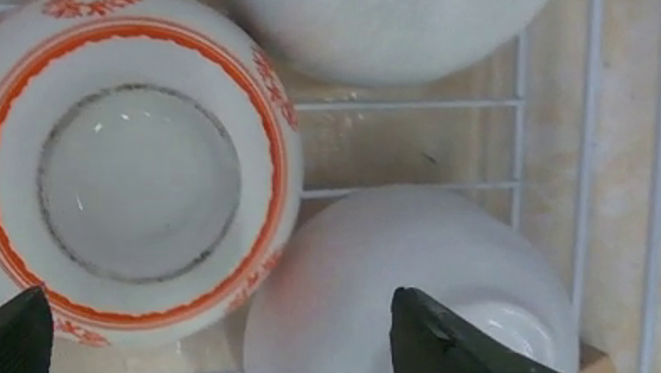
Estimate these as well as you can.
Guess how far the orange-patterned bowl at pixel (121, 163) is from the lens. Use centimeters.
16.3cm
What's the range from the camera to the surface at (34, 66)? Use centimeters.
17.1cm
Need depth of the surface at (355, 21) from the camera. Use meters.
0.202m
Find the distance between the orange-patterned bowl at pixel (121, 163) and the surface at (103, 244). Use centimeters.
1.9cm
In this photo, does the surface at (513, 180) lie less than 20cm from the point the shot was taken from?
nope
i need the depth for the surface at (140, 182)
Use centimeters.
16.5cm
